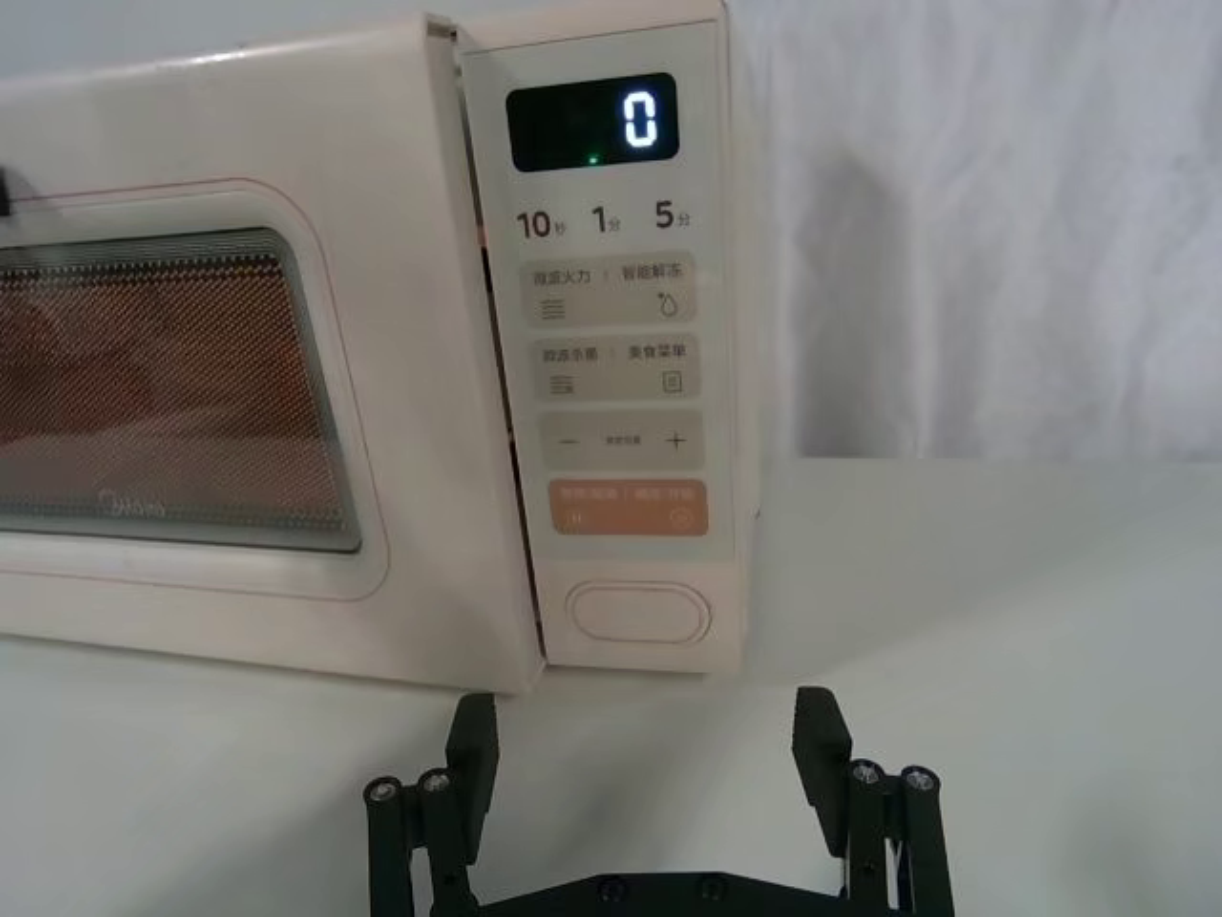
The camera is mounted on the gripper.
Taking its longest dimension, the orange key at (631, 507) measures about 5.8 cm.
The distance between the camera and the orange key at (631, 507) comes out to 27.6 cm.
The object referred to as the pill-shaped button at (638, 614) is roughly 5.6 cm long.
Along the camera's viewing axis, the pill-shaped button at (638, 614) is 29.5 cm out.
